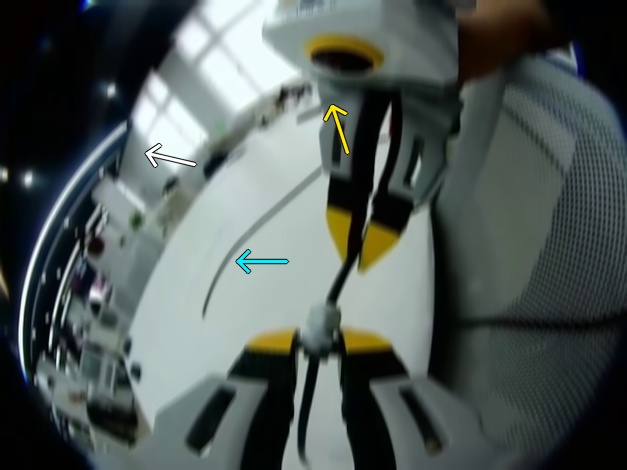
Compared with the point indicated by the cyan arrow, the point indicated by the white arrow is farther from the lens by 96 inches.
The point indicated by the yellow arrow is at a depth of 4 inches.
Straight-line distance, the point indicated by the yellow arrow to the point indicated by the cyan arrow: 16 inches.
